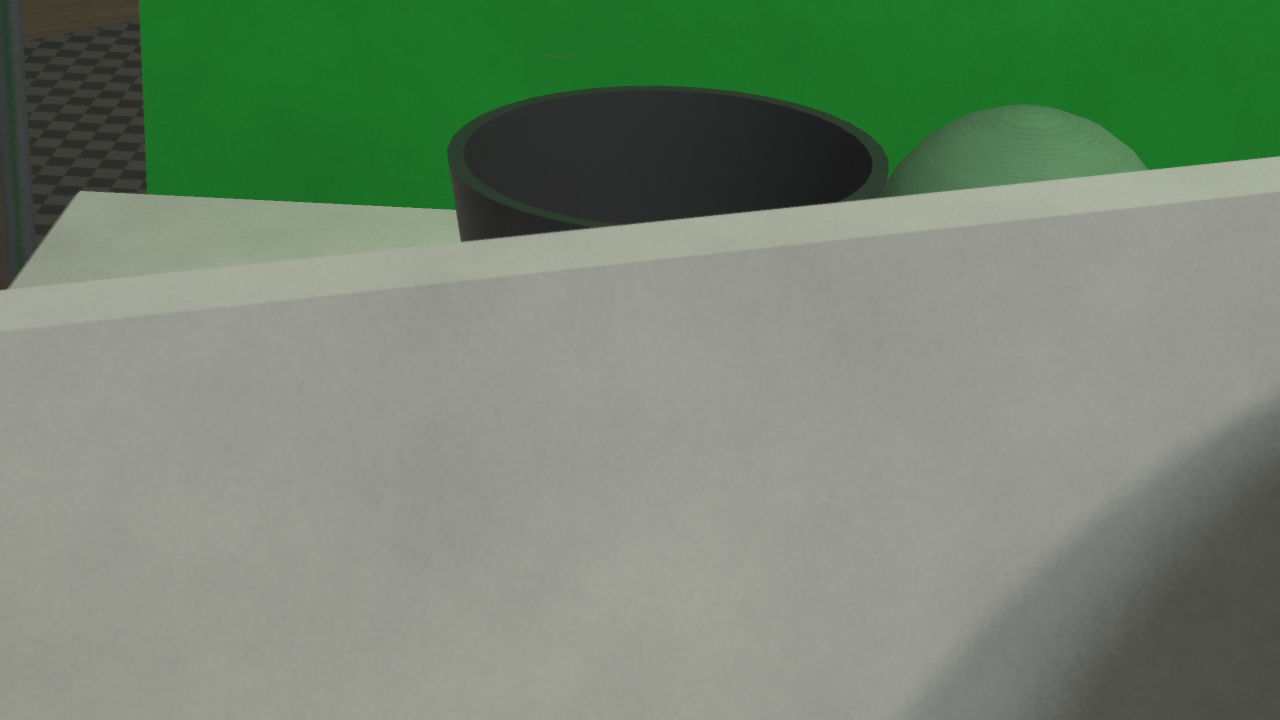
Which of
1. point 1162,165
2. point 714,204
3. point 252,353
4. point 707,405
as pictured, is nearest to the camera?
point 252,353

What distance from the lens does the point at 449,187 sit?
865 mm

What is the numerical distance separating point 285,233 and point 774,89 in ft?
0.61

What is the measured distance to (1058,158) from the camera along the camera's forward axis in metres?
0.60

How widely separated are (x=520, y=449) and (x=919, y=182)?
23.6cm

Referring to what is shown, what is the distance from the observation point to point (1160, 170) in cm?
41.9

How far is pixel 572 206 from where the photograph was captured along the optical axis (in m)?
0.57

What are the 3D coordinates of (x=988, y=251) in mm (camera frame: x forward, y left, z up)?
(399, -48, 15)

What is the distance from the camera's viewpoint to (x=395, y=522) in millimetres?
383

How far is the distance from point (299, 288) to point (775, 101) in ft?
0.70

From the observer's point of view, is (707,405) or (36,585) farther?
(707,405)

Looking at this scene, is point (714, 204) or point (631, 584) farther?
point (714, 204)

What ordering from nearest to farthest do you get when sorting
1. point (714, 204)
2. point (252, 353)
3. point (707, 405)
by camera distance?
1. point (252, 353)
2. point (707, 405)
3. point (714, 204)

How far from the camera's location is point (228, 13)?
33.38 inches

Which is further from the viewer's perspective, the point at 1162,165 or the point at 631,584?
the point at 1162,165

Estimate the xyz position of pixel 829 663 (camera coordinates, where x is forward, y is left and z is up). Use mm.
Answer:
(417, -27, -44)

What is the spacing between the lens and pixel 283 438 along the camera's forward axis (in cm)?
37.3

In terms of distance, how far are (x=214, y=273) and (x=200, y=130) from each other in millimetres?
499

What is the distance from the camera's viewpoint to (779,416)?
1.304 feet

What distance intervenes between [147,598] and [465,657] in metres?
0.05

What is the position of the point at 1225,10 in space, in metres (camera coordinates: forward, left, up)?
(0.827, -0.167, 0.100)

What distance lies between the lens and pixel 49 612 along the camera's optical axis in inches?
14.59

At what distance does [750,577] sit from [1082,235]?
2.61 inches
